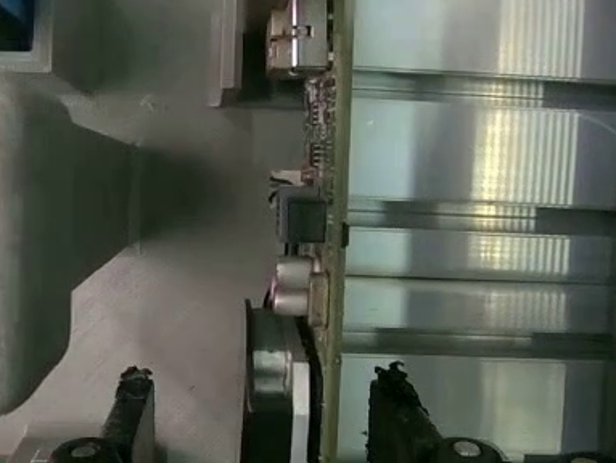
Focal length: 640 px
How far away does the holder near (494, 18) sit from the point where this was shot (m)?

0.200 m

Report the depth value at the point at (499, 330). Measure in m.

0.208 m

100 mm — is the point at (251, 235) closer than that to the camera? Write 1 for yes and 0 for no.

0

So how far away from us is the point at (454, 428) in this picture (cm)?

20.9 cm

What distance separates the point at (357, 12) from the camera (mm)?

194 mm

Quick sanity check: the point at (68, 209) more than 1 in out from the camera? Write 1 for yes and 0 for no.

1

